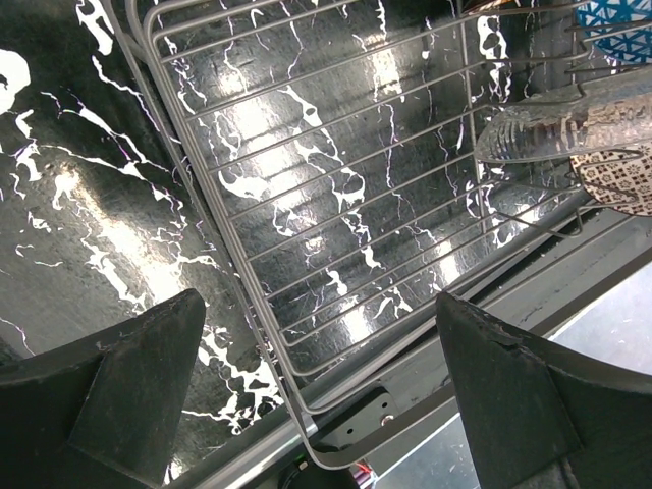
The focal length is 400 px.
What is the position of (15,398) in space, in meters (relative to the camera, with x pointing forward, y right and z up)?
(0.056, -0.045, -0.022)

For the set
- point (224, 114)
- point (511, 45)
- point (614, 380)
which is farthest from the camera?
point (511, 45)

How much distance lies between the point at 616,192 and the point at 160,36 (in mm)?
362

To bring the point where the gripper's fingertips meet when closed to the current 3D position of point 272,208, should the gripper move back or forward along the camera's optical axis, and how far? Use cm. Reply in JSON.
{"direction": "forward", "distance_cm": 12.4}

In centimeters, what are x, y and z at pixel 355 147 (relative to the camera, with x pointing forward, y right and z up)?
(28.4, 2.0, 7.2)

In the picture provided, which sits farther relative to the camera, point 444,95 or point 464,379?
point 444,95

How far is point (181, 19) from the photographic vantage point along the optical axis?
0.21m

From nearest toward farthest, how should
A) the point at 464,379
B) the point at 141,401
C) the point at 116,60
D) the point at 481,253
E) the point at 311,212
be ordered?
the point at 141,401
the point at 464,379
the point at 116,60
the point at 311,212
the point at 481,253

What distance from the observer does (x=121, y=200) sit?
0.758 ft

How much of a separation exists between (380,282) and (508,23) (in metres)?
0.23

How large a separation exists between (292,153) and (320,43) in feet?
0.23

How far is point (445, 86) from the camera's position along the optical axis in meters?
0.30

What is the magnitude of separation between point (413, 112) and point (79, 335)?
0.895ft

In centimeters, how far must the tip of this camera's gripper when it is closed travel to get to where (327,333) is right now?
18.9

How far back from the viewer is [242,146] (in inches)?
9.87

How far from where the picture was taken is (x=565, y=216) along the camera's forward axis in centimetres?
41.5

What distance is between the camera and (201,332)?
14.4 centimetres

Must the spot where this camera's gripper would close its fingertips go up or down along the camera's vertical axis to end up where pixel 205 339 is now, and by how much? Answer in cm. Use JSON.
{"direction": "down", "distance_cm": 4.6}

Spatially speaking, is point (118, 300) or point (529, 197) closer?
point (118, 300)

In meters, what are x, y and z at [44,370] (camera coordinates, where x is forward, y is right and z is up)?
(0.071, -0.051, -0.022)

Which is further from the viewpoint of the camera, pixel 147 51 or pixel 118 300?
pixel 118 300

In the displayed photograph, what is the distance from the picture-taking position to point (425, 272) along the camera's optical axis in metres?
0.35

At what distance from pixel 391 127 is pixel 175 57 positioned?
0.497ft

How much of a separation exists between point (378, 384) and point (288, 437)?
0.312 feet

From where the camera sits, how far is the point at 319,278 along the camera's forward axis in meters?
0.31

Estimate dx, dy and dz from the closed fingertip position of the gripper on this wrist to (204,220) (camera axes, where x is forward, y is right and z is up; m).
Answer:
(0.106, -0.077, 0.037)

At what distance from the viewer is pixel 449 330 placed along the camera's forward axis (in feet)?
0.45
